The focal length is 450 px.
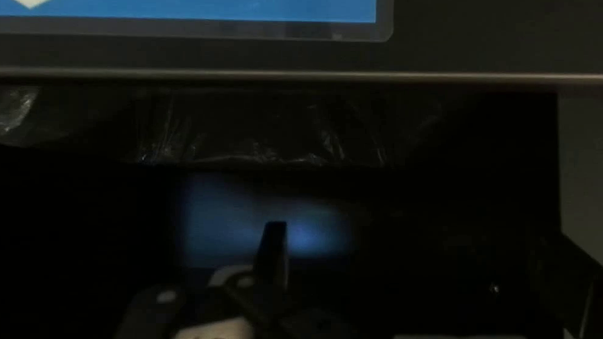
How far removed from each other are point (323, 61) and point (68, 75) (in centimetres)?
10.3

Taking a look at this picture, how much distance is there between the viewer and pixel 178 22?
0.590 feet

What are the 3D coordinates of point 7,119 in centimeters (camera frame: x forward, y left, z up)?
(37.9, 24.0, 4.0)

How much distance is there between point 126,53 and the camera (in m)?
0.181

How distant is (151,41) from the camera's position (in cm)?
18.0

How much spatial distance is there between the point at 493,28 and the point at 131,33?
0.142 m

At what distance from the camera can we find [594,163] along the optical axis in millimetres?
181

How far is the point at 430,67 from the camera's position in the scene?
0.172 metres

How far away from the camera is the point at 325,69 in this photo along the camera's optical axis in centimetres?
17.5

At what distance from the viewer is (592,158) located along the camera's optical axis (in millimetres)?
182

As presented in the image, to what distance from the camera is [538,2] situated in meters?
0.170

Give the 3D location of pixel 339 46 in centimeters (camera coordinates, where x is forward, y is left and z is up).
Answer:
(17.4, -1.5, 4.8)

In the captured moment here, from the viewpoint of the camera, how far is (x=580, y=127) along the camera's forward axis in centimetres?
18.4

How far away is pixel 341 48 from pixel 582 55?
0.092m

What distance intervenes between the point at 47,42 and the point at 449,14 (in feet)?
0.525

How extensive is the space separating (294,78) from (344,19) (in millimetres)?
30

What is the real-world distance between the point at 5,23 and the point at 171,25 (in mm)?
68

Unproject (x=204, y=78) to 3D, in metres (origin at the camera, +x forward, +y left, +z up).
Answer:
(0.181, 0.039, 0.036)

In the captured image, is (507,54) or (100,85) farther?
(100,85)
